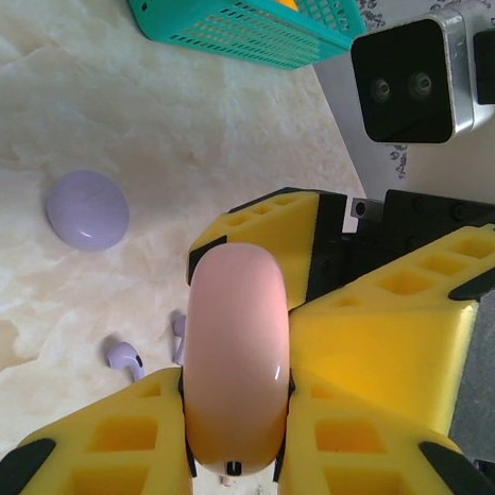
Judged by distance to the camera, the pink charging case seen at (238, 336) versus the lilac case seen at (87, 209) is closer.
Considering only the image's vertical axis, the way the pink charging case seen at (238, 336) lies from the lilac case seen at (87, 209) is down.
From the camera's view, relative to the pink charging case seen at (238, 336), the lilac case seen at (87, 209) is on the left.
